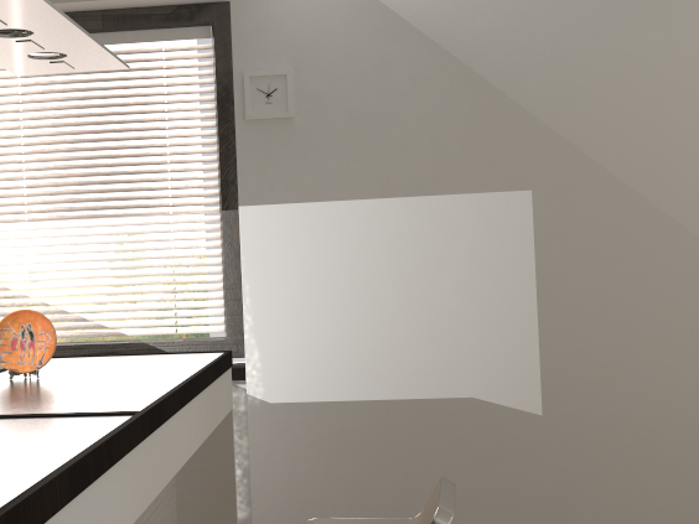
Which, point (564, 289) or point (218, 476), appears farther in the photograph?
point (564, 289)

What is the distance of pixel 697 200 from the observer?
417 centimetres

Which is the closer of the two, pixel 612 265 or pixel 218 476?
pixel 218 476

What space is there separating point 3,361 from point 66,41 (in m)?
0.92

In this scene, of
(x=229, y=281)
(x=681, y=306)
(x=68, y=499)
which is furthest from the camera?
(x=229, y=281)

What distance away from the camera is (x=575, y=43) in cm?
417

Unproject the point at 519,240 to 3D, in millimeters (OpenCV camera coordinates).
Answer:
(629, -76, 4175)

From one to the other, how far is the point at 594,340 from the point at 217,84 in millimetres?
1780

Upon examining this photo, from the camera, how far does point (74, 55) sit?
2831 millimetres

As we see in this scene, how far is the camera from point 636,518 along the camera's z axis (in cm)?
417

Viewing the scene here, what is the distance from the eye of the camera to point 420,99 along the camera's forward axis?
13.7 ft

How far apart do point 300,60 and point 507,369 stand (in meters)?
1.40

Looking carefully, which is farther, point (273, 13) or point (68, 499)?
point (273, 13)

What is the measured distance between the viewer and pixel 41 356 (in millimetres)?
2999

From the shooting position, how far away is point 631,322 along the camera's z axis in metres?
4.17

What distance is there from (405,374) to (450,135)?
911mm

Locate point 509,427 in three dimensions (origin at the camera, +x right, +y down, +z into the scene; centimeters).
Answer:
(60, 63, 418)

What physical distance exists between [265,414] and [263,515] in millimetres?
395

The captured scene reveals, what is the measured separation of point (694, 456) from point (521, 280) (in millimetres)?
910

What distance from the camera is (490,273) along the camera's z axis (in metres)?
4.18

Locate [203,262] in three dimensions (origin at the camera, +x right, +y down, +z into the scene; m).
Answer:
(-0.60, 0.00, 4.50)

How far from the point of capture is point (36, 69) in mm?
3007

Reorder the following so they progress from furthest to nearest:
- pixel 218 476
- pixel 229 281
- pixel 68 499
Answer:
pixel 229 281 > pixel 218 476 > pixel 68 499
